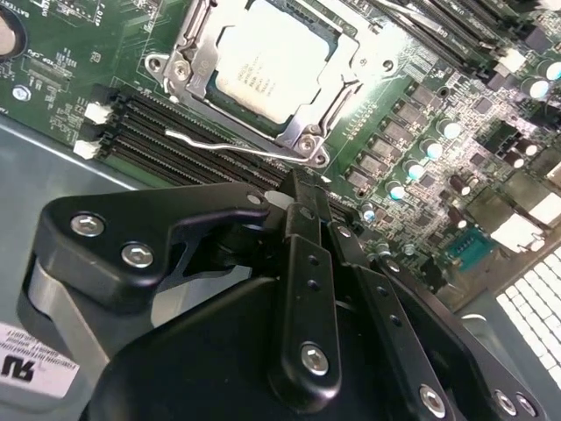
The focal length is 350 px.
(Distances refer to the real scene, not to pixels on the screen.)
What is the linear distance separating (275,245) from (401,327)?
0.140ft

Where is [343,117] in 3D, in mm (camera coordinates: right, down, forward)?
(32, -46, 176)

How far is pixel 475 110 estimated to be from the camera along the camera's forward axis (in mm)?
173

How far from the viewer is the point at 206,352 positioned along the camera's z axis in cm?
6.2

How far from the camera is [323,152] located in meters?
0.184

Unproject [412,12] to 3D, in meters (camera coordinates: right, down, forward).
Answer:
(0.058, -0.086, 0.150)

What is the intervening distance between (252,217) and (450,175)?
13.6 centimetres

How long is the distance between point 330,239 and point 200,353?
2.63 inches

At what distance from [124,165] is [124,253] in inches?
5.31

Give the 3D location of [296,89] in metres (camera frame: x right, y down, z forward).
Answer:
(0.008, -0.056, 0.162)

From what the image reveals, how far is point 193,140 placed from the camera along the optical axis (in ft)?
0.589

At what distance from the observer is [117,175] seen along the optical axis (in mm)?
189

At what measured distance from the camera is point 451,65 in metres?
0.162

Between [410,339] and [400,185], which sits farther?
[400,185]

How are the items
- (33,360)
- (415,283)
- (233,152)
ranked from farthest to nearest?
(33,360)
(233,152)
(415,283)

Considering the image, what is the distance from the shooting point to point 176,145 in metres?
0.182

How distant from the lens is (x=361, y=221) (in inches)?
7.76

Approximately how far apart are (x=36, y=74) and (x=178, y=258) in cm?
14.0

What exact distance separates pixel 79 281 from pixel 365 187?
158mm

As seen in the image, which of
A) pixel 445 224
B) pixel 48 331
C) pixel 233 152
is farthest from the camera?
pixel 445 224

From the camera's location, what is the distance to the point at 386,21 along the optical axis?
0.500 feet

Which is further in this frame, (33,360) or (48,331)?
(33,360)

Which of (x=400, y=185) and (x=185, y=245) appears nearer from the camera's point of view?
(x=185, y=245)
